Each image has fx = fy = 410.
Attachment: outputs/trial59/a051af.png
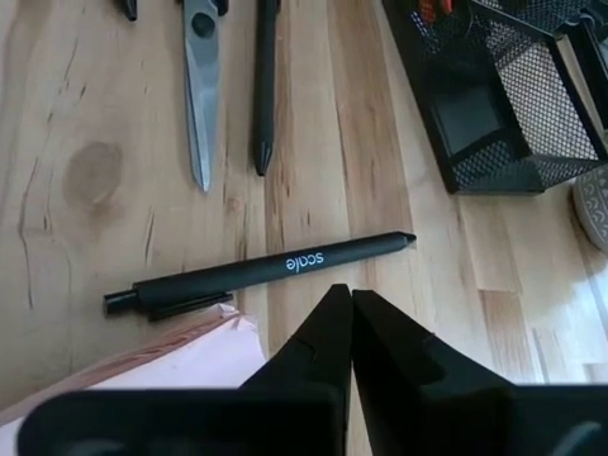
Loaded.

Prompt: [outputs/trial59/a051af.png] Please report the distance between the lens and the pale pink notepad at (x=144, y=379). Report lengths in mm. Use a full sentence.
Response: Seen from the camera, the pale pink notepad at (x=144, y=379) lies at a depth of 102 mm.

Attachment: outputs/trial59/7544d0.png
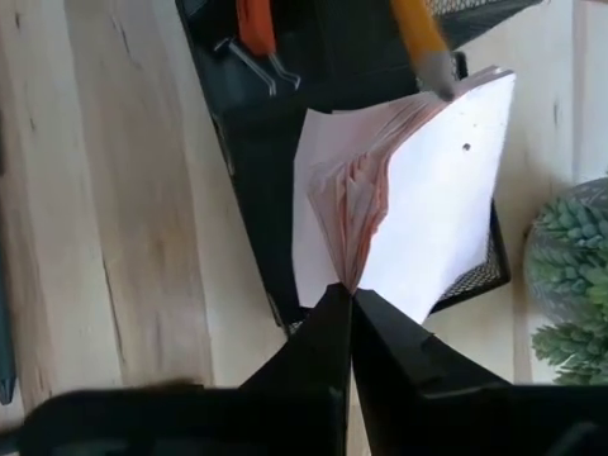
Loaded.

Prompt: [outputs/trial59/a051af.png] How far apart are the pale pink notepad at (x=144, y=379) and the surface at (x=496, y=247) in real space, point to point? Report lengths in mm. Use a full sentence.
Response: The estimated distance from the surface at (x=496, y=247) to the pale pink notepad at (x=144, y=379) is 222 mm.

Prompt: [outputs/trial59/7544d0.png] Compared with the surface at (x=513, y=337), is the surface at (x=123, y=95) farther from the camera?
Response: no

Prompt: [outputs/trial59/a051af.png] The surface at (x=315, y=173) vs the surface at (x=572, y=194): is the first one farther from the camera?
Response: no

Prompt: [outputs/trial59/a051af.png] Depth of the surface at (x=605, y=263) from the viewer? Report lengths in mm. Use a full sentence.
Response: The surface at (x=605, y=263) has a depth from the camera of 324 mm.

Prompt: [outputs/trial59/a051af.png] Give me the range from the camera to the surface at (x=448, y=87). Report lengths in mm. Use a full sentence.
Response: Along the camera's viewing axis, the surface at (x=448, y=87) is 288 mm out.

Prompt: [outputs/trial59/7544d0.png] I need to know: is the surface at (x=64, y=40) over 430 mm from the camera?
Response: no

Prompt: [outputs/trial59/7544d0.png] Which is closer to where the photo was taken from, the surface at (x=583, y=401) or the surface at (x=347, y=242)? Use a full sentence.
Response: Between the surface at (x=583, y=401) and the surface at (x=347, y=242), the one closer to the camera is the surface at (x=583, y=401).

